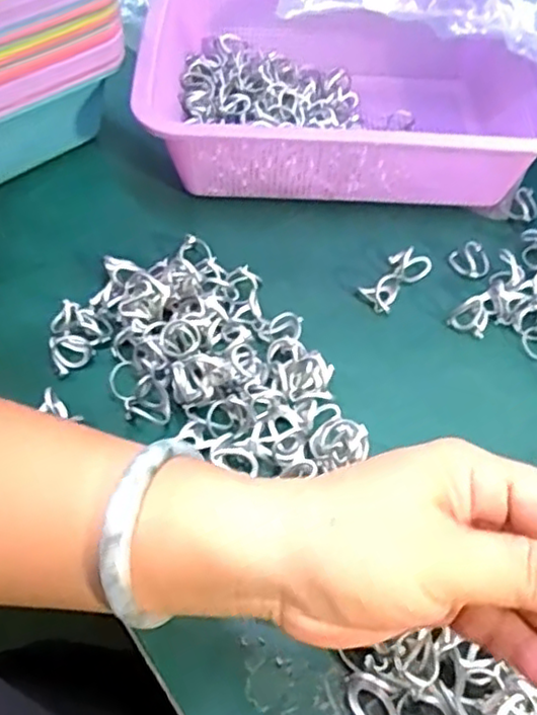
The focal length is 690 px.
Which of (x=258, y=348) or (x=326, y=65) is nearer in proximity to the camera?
(x=258, y=348)

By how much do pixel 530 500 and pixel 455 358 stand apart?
225 millimetres

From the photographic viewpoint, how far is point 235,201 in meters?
0.522

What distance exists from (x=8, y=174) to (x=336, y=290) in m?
0.257

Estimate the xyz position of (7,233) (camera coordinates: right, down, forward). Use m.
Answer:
(-0.182, -0.086, 0.483)

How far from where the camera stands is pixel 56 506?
0.244m

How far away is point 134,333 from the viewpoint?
1.369 feet

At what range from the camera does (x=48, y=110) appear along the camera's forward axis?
0.481 m

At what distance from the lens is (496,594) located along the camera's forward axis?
0.203 metres

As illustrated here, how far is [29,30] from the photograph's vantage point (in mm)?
433

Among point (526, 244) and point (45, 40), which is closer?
point (45, 40)

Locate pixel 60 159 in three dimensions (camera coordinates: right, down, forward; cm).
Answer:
(-16.4, -15.6, 54.8)

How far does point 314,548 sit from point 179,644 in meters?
0.135

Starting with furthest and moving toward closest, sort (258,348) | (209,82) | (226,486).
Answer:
(209,82) > (258,348) > (226,486)

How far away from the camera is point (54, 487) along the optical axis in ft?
0.802

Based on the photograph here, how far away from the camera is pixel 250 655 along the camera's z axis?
311 millimetres

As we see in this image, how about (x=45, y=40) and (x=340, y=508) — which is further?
(x=45, y=40)

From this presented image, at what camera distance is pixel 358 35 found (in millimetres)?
603

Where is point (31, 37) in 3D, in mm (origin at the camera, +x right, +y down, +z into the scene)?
(-148, -200, 437)

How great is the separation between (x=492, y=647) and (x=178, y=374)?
0.223 m

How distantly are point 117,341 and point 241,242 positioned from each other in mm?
132

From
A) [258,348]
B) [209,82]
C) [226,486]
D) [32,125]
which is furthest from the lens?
[209,82]

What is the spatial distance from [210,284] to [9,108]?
174 millimetres
